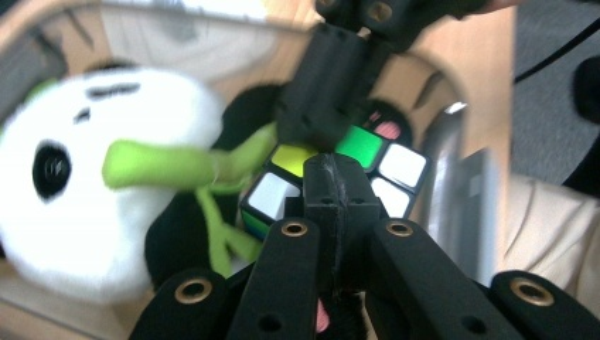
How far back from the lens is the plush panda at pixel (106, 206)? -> 5.2 inches
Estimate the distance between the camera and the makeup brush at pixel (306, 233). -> No makeup brush in view, so I can't say.
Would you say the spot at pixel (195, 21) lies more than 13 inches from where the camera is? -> nope
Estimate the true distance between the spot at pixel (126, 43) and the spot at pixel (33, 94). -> 2.3 inches
